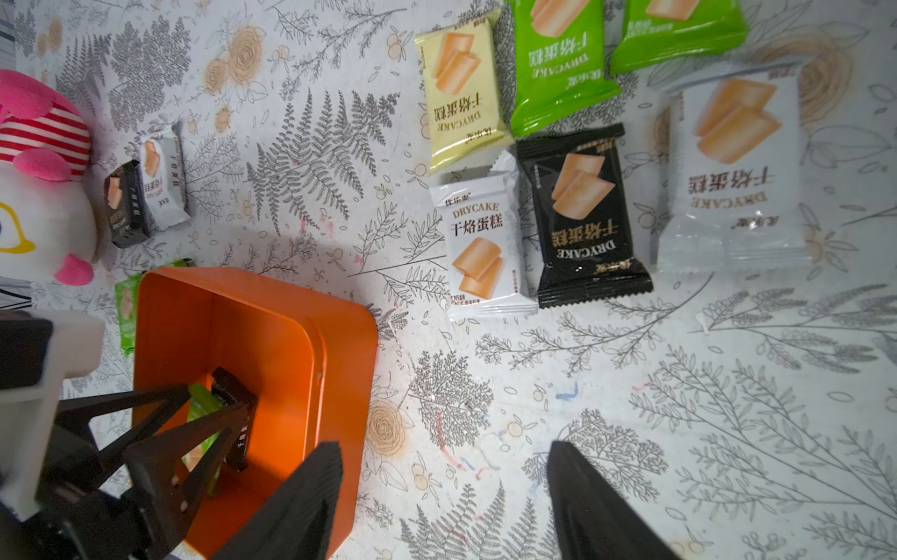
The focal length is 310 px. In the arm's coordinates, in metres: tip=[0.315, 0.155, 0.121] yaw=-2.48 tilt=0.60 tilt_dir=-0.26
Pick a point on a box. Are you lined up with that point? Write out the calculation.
Box: pixel (271, 339)
Spot straight below the gripper: (512, 369)
Offset right in the picture ≈ -0.205 m
Offset up in the picture ≈ 0.002 m
Picture right, in the arm's axes = (cos(yaw), sin(yaw)) = (cos(-2.48), sin(-2.48)) = (-0.789, -0.614)
Picture up, in the arm's axes = (-sin(yaw), cos(yaw)) = (0.614, -0.789)
Move = offset right × picture right + offset up × picture up = -0.205 × (-0.789, -0.614) + 0.002 × (0.614, -0.789) = (0.163, 0.124) m
Target = tip + move = (0.315, 0.155) + (0.163, 0.124) = (0.478, 0.279) m
Length of the move = √(0.163² + 0.124²) = 0.205 m
Lined up (within 0.02 m)? 0.205 ≥ 0.02, so no
